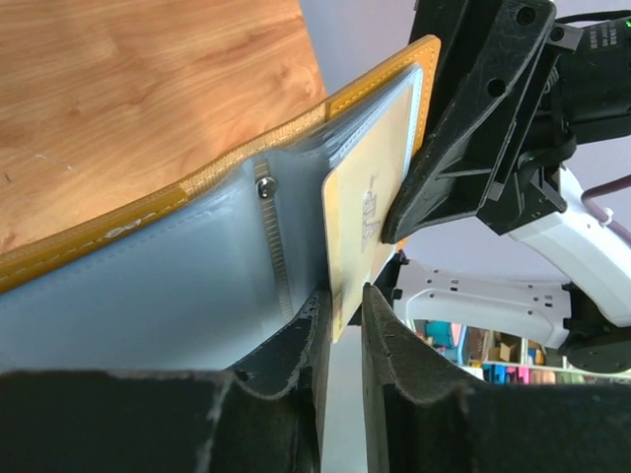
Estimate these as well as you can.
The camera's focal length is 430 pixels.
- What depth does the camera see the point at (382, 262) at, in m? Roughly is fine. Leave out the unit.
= 0.18
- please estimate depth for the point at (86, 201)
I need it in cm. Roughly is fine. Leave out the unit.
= 35
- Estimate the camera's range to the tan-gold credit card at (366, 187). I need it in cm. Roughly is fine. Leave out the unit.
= 13
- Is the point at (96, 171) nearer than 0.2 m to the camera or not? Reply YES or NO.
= NO
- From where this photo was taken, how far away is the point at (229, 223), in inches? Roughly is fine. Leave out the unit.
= 4
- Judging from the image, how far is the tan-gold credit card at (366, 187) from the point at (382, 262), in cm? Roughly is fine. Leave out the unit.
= 6
